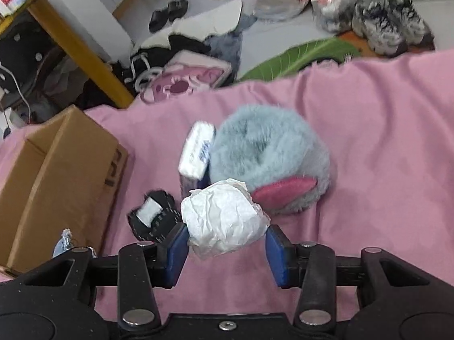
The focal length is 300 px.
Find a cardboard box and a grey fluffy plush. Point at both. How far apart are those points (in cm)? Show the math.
Cardboard box: pixel (63, 182), depth ≈ 26.9 cm
Grey fluffy plush: pixel (262, 146), depth ≈ 21.4 cm
Gap across the image ≈ 19.3 cm
Depth gap = 26.9 − 21.4 = 5.5 cm
Total distance = √(gap across the image² + depth gap²) = √(19.3² + 5.5²) = 20.1 cm
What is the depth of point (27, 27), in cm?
107.1
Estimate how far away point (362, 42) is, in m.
0.907
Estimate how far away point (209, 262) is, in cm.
24.4
